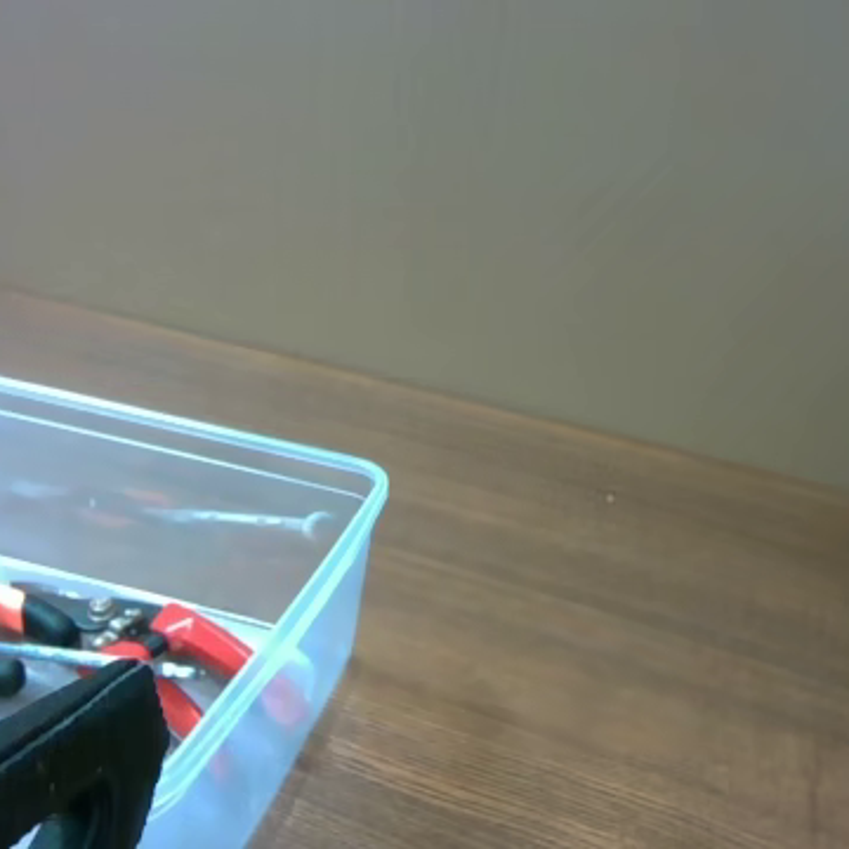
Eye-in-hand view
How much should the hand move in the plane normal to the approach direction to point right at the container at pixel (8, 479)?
26.1 cm to the left, then 11.1 cm down.
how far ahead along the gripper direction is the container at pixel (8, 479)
25.5 cm.
